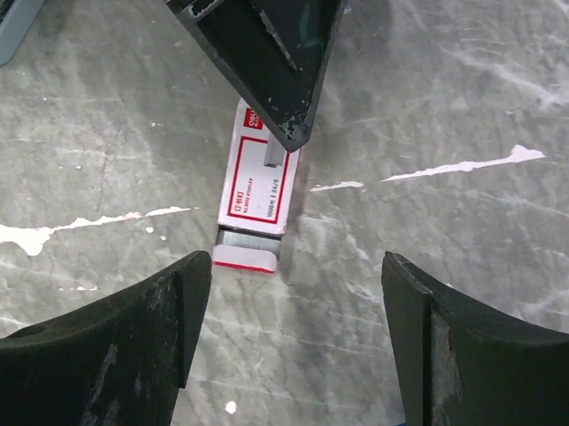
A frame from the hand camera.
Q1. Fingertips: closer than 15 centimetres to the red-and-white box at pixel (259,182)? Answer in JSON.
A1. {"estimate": true}

